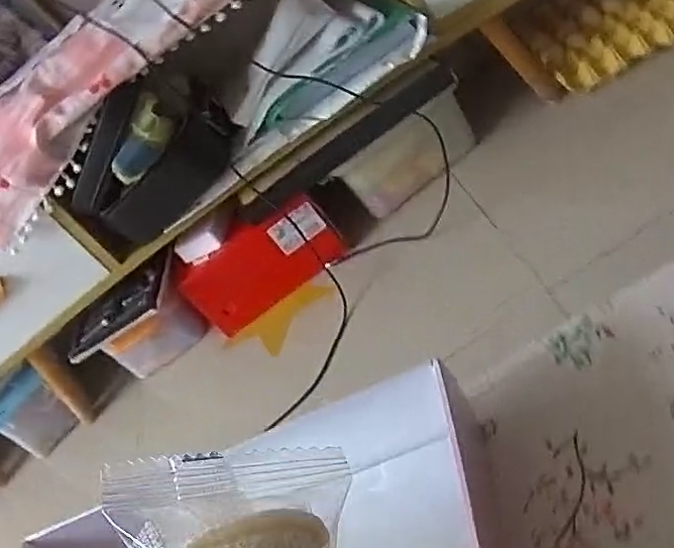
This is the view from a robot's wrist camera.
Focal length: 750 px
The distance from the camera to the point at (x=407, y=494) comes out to 309 mm.
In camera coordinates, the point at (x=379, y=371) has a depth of 880 mm.
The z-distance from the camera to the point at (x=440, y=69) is 984 mm.
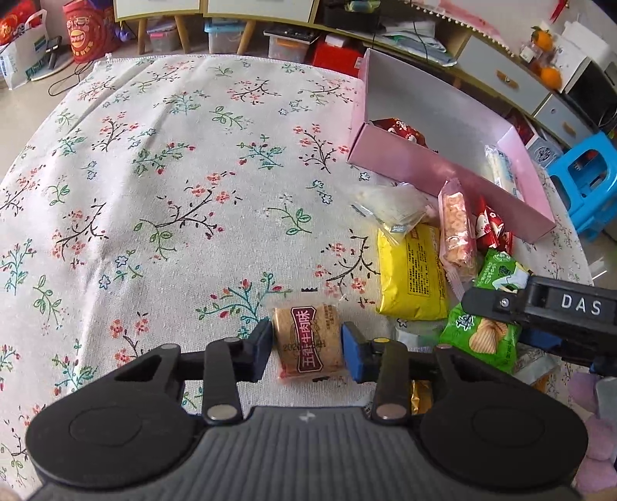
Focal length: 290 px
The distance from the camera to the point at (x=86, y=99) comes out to 220 mm.
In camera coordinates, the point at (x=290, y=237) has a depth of 195 mm.
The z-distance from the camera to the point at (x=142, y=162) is 195 mm.
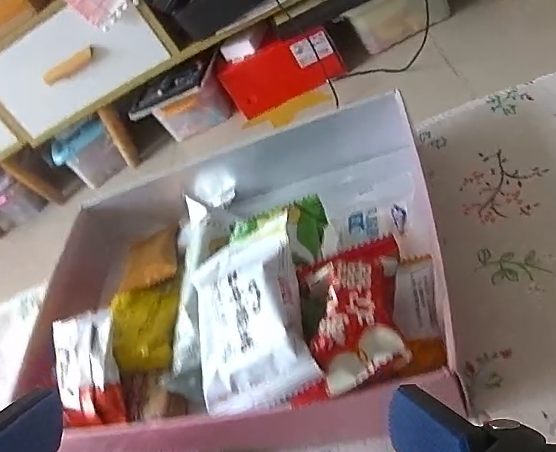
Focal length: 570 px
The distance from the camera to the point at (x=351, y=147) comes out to 367 mm.
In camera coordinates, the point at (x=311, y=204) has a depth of 318 mm.
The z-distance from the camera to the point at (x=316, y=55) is 1053 mm.
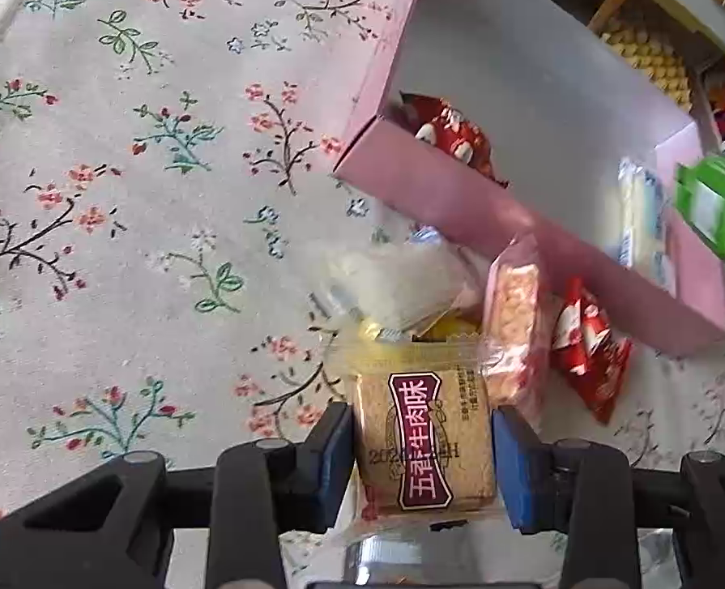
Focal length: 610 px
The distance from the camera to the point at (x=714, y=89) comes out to 1321 mm.
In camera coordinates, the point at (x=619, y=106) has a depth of 417 mm.
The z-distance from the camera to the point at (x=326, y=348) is 241 mm.
